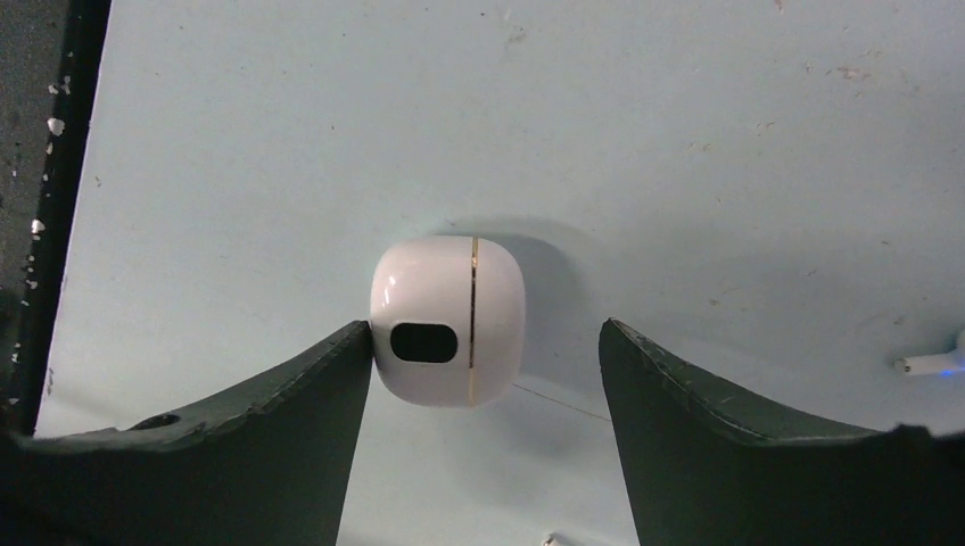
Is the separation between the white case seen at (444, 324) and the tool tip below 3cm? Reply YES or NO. YES
